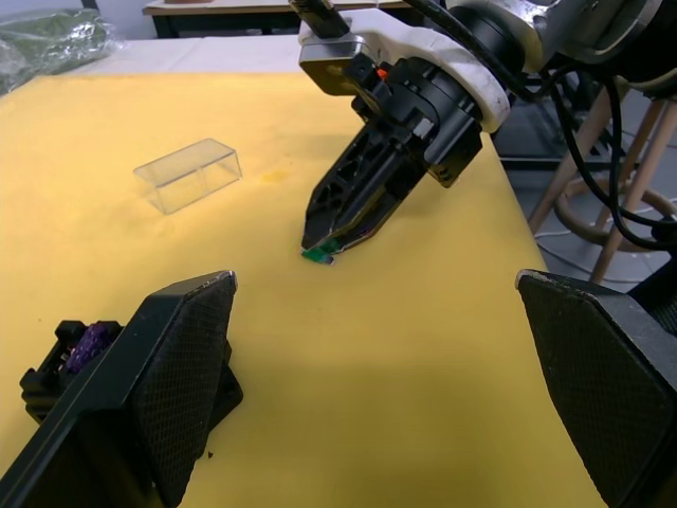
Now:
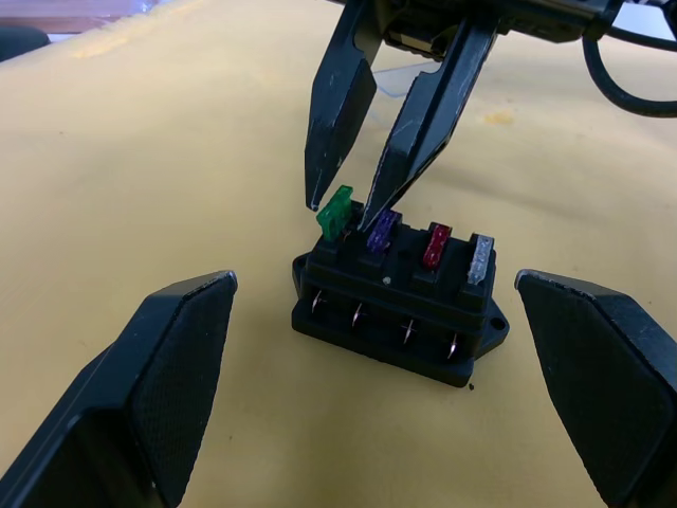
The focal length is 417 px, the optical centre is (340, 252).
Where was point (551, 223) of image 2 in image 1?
[307, 269]
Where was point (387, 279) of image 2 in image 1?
hidden
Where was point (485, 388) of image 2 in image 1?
[225, 450]
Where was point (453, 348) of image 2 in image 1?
hidden
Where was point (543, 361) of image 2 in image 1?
on the gripper
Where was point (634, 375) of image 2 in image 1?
on the gripper
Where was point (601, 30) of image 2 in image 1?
moved
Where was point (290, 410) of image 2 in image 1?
out of view
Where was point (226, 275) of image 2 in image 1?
on the gripper
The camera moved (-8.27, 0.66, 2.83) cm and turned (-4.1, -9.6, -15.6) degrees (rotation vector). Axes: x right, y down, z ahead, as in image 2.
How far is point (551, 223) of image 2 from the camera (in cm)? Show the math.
In image 1: (307, 269)
Lens distortion: small
Corrected for the turn = (307, 269) rotated by (4.1, 9.6, 15.6) degrees = (377, 239)
Parallax in x = 377 − 551 = -174 px
Pixels from centre = 377 − 340 = 37 px
Depth = (focal length × move right − pixels from centre × move ahead) ÷ parallax = (417 × (-8.27) − 37 × 2.83) ÷ (-174) = (-3448.59 − 104.71) ÷ (-174) = -3553.3 ÷ (-174) = 20.4 cm
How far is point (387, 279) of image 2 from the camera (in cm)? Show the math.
In image 1: hidden, so can't triangulate
Depth by eye ≈ 13.4 cm
